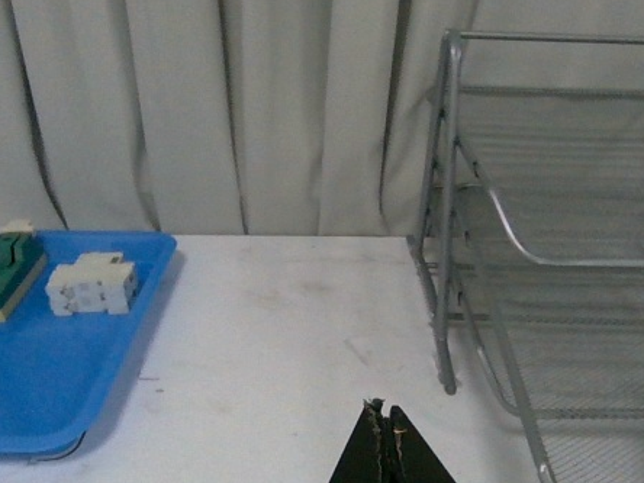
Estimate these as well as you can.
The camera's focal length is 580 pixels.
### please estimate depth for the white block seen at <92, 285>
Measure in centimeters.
Roughly 55 centimeters.

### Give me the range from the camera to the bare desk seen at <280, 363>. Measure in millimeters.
The bare desk seen at <280, 363> sits about 502 millimeters away.

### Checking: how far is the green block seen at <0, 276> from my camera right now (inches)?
The camera is 22 inches from the green block seen at <0, 276>.

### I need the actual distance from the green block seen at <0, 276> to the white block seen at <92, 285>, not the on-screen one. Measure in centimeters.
Around 10 centimeters.

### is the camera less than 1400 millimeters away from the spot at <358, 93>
yes

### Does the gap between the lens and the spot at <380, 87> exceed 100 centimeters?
no

